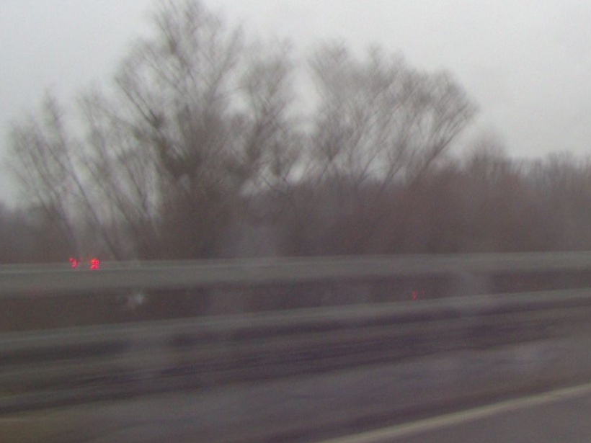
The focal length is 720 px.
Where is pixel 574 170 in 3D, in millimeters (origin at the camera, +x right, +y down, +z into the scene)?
(14042, -2477, 34520)

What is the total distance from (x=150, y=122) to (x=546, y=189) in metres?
24.5

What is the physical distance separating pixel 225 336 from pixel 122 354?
7.70 m

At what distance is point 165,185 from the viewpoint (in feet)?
140

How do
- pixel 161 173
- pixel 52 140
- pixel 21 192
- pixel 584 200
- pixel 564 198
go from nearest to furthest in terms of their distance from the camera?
1. pixel 584 200
2. pixel 564 198
3. pixel 161 173
4. pixel 52 140
5. pixel 21 192

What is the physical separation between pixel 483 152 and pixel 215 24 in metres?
31.1

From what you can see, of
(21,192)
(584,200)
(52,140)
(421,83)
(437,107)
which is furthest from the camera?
(21,192)

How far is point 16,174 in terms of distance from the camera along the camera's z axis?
57.9 m

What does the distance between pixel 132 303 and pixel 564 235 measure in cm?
3320

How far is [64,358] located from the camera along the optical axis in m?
41.7

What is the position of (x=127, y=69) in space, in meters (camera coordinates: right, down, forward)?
(-9.63, -8.56, 43.36)

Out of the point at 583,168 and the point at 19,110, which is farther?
the point at 19,110

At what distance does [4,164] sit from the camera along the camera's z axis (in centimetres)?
5777

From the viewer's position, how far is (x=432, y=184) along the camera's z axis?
100 feet

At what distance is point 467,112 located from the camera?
1544 inches

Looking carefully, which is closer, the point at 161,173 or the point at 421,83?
the point at 161,173

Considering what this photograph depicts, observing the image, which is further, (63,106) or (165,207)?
(63,106)

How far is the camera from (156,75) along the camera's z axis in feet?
143

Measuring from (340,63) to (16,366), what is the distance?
134 ft

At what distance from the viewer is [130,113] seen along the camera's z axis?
44.4m

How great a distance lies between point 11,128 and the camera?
57.3m

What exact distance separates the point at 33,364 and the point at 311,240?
17.8 m

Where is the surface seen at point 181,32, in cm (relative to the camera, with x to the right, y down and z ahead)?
(-28, -46, 186)
